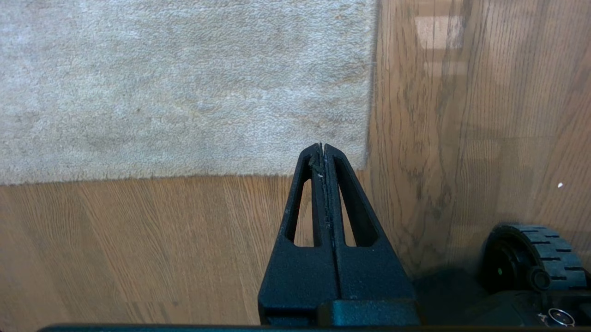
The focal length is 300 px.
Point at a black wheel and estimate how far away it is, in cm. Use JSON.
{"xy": [530, 259], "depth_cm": 43.4}
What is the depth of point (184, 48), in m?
0.408
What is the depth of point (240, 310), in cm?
61.8
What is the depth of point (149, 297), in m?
0.615
